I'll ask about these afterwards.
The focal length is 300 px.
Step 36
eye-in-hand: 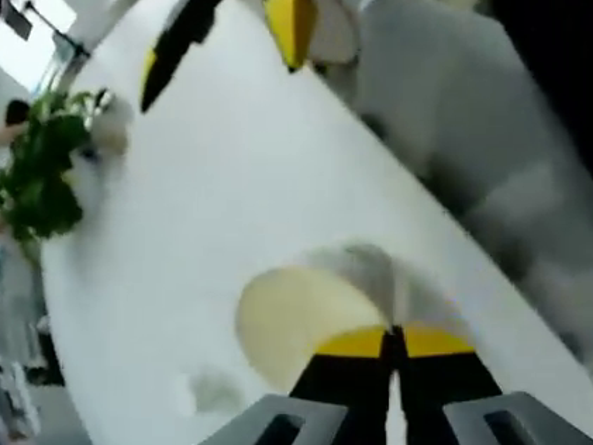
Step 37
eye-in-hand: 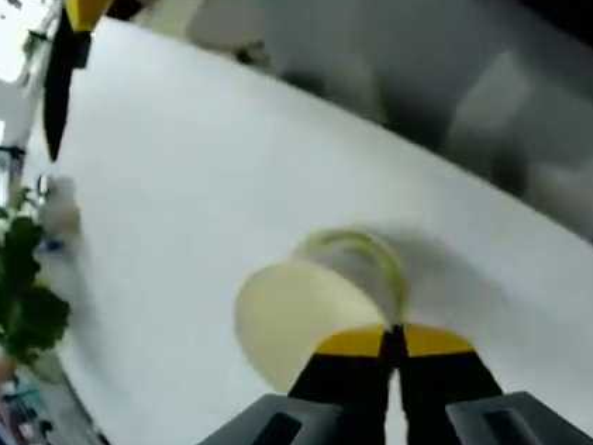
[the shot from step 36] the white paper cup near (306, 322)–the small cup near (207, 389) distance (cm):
29
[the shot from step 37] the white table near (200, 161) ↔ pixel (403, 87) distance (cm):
24
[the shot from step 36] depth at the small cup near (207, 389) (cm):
31
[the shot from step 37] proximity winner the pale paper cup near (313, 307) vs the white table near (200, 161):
pale paper cup
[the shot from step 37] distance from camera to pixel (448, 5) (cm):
13
